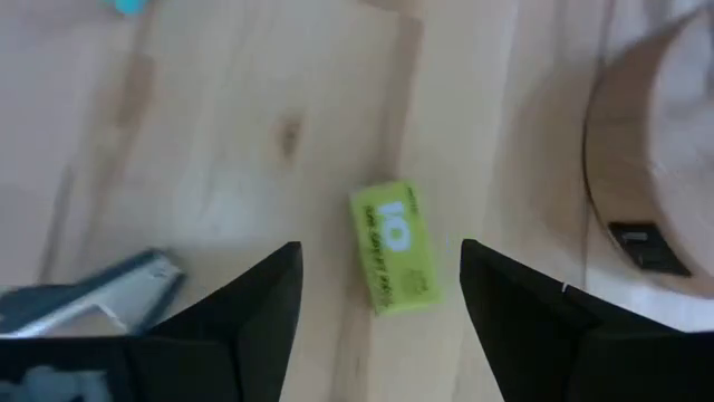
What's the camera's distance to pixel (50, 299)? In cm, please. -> around 11.8 cm
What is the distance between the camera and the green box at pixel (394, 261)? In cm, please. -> around 14.1 cm
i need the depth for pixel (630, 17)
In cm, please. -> around 17.2 cm
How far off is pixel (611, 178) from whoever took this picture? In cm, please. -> around 15.2 cm
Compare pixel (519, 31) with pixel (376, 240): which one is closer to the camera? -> pixel (376, 240)
